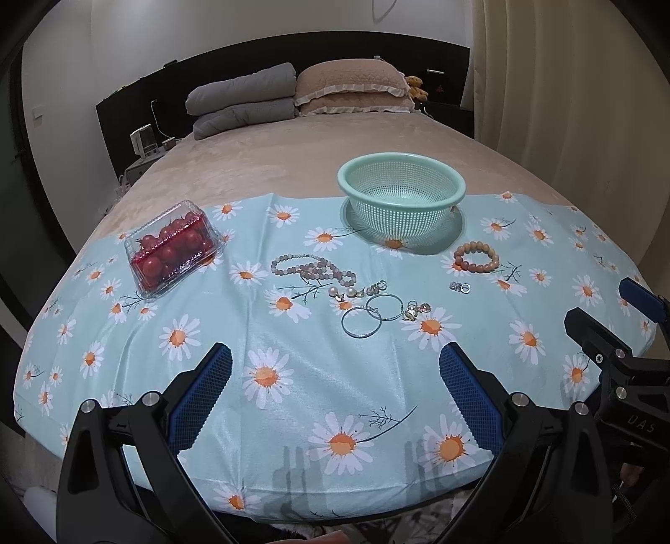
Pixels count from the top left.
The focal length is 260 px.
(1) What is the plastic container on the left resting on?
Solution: The blue floral cloth
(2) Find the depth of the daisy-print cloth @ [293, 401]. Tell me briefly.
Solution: 221 millimetres from the camera.
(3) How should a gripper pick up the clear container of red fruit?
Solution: Hold it gently by its sides and keep it level so the plastic doesn't crush and the fruit isn't bruised.
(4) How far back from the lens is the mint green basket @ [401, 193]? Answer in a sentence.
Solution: I'd say 480 millimetres.
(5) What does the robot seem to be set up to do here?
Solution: Possibly sort or pick up items on the bed
